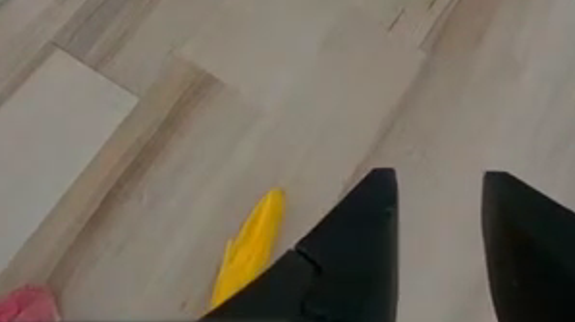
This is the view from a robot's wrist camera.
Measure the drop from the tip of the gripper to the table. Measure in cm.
about 16.0 centimetres
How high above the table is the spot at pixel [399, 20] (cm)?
about 0.0 centimetres
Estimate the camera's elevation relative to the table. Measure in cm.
about 26.5 centimetres
